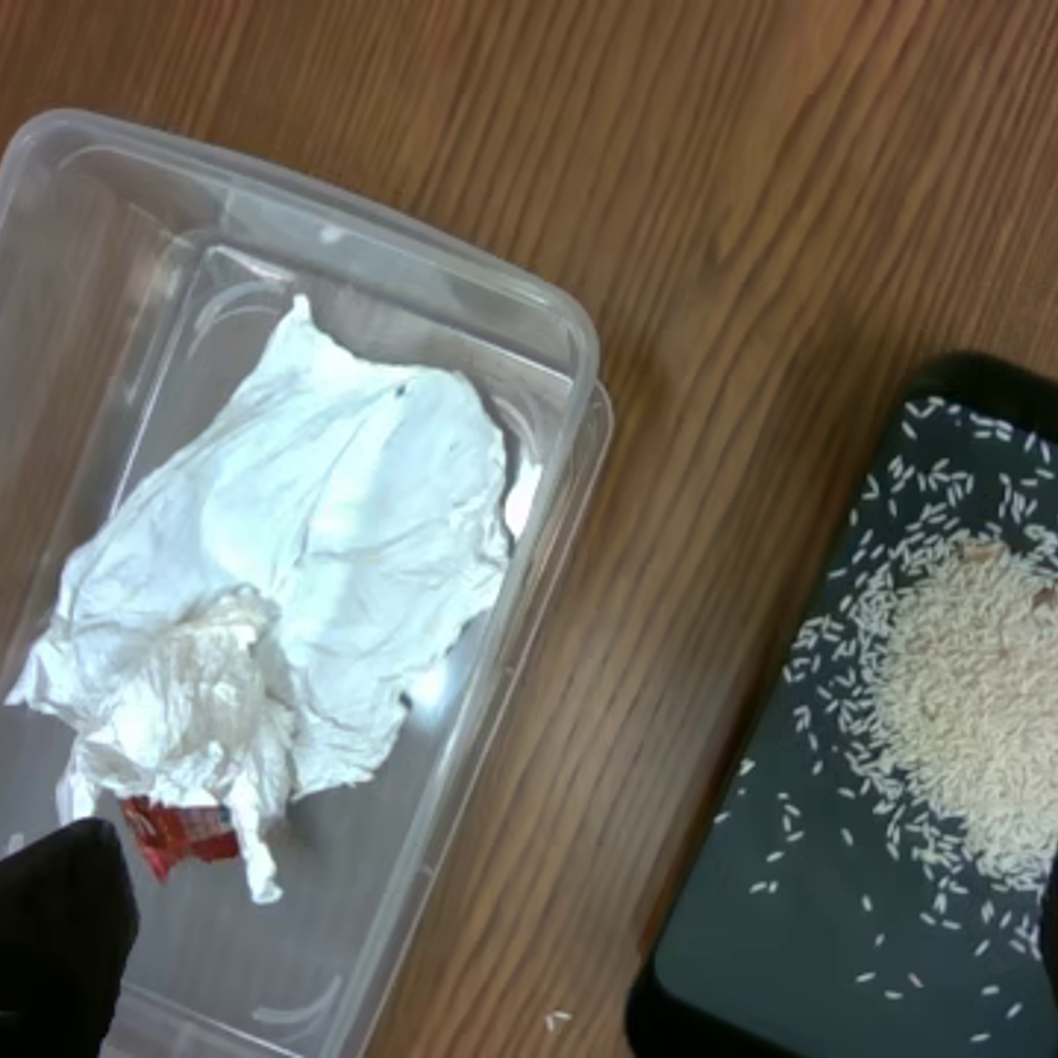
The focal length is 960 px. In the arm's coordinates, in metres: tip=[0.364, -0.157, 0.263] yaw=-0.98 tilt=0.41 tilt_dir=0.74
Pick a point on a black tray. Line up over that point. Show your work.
Black tray: pixel (750, 988)
Going straight down, the gripper lands at: (633, 600)
Error right in the image ~ 0.046 m
Error up in the image ~ -0.149 m
Image right, in the arm's axes = (cos(yaw), sin(yaw)) = (cos(-0.98), sin(-0.98)) = (0.557, -0.830)
Image up, in the arm's axes = (-sin(yaw), cos(yaw)) = (0.830, 0.557)
Move = error right * image right + error up * image up = 0.046 * (0.557, -0.830) + (-0.149) * (0.830, 0.557) = (-0.098, -0.121) m
Goal = tip + move = (0.364, -0.157) + (-0.098, -0.121) = (0.266, -0.278) m
Length of the move = sqrt((-0.098)**2 + (-0.121)**2) = 0.156 m
Lined up already (within 0.02 m)? 0.156 >= 0.02, so no
